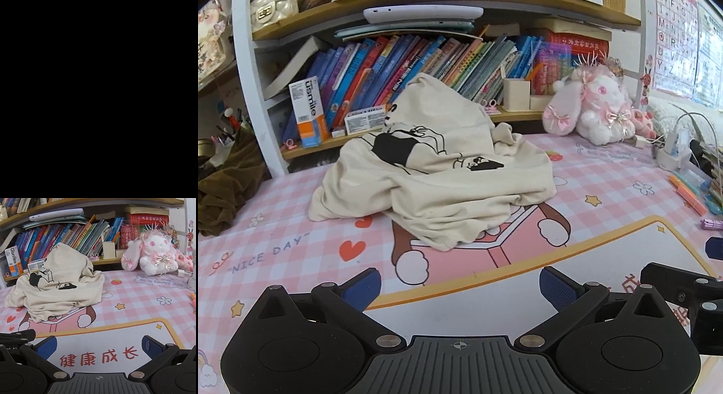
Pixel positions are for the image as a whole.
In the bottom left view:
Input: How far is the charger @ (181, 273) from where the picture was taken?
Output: 43.9 centimetres.
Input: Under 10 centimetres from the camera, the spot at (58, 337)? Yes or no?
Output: No.
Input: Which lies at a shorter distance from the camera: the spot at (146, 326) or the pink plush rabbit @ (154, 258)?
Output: The spot at (146, 326).
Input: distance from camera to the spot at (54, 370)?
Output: 5.8 centimetres.
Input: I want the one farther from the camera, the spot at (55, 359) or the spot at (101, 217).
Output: The spot at (101, 217).
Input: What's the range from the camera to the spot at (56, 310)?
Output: 31.8 centimetres.
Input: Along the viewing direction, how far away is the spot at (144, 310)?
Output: 30.5 centimetres.
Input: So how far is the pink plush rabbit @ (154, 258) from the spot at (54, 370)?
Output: 47.8 centimetres.
